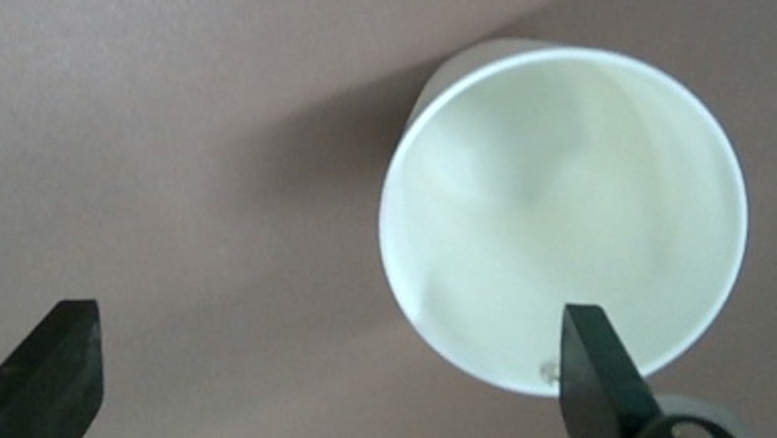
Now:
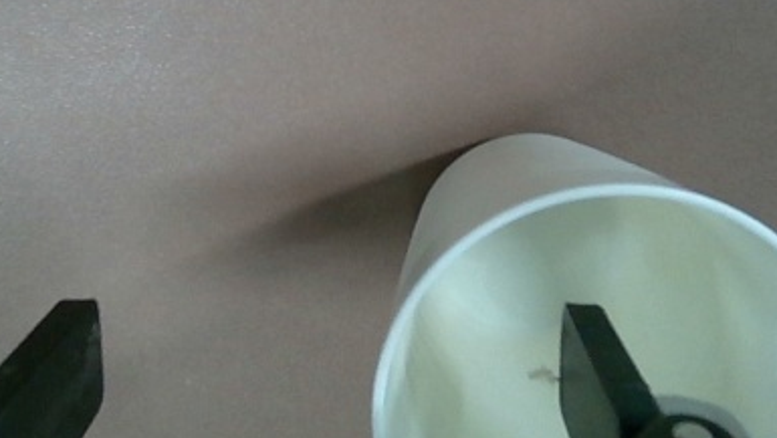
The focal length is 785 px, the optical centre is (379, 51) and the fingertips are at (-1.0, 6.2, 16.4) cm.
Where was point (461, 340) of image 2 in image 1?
[448, 207]
